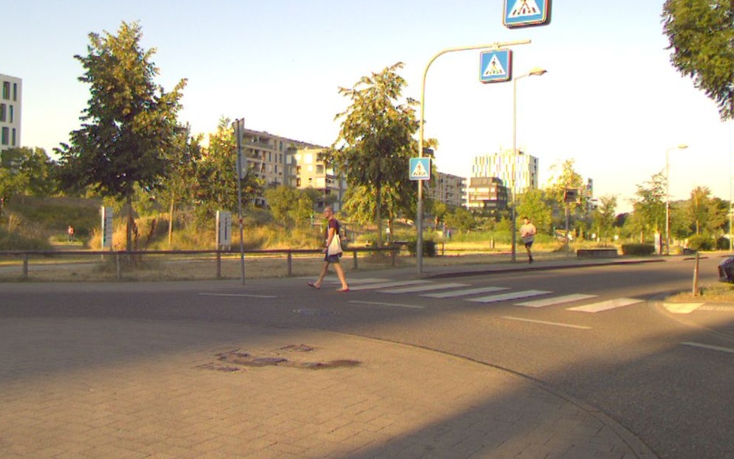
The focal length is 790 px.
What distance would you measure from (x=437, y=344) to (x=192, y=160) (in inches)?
1246

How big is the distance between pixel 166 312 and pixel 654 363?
6264 mm

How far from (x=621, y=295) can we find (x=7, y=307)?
12.1 metres

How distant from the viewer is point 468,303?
1429 centimetres

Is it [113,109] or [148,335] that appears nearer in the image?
[148,335]

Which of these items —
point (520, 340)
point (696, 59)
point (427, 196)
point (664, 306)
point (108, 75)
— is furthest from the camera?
point (427, 196)

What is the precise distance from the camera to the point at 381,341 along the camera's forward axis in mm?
9228

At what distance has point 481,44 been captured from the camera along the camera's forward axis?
22.0 m

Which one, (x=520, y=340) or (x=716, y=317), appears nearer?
(x=520, y=340)

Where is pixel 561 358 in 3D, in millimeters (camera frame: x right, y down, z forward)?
(2019, 1305, 8893)

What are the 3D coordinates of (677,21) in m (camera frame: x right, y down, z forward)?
(6.37, -4.22, 17.65)

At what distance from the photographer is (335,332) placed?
9625mm

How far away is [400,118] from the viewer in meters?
27.0

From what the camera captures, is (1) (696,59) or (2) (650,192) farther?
(2) (650,192)

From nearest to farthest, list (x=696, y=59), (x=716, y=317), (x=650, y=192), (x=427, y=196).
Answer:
(x=716, y=317) < (x=696, y=59) < (x=427, y=196) < (x=650, y=192)

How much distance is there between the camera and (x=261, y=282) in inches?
659

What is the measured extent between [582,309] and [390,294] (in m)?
3.31

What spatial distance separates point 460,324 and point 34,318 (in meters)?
5.79

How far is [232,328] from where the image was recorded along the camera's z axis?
9601 millimetres

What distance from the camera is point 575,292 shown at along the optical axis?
1739 cm

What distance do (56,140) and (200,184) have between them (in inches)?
753

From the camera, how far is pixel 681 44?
19454mm

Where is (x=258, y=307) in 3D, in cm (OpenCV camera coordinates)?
(-166, 115, 1194)
